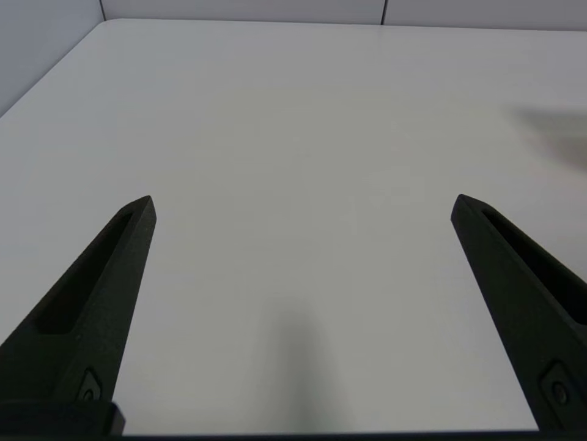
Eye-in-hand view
From the camera's viewpoint, is the spot at pixel (266, 190) closer in than the spot at pixel (418, 302)? Reply YES or NO.
Answer:
NO.
From the camera's viewpoint, is the spot at pixel (505, 87) closer in than the spot at pixel (21, 361)? Reply YES or NO.
Answer:
NO.
From the camera's viewpoint, is the spot at pixel (10, 228) closer in than the spot at pixel (89, 372)? Reply YES or NO.
Answer:
NO.
Distance of the spot at pixel (580, 354) from camera < 3.3 centimeters? Reply YES or NO.
Answer:
NO.
What's the straight distance from the spot at pixel (505, 87) over to the spot at pixel (21, 361) (cm)? Answer in a sentence.
Answer:
The real-world distance between the spot at pixel (505, 87) and the spot at pixel (21, 361) is approximately 52.0 centimeters.
